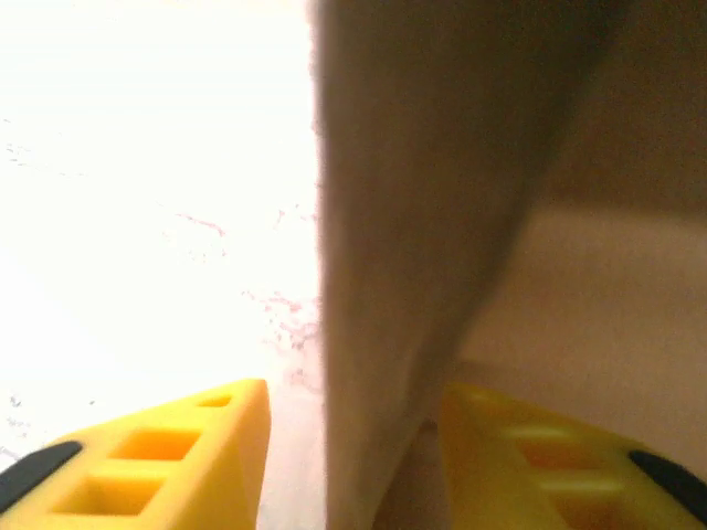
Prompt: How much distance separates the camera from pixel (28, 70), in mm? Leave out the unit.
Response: 295

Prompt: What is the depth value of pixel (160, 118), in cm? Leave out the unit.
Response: 26.3

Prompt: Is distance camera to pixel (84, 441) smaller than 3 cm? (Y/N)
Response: N

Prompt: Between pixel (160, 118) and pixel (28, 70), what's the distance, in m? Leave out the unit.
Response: 0.120

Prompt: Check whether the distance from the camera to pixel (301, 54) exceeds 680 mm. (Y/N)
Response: N

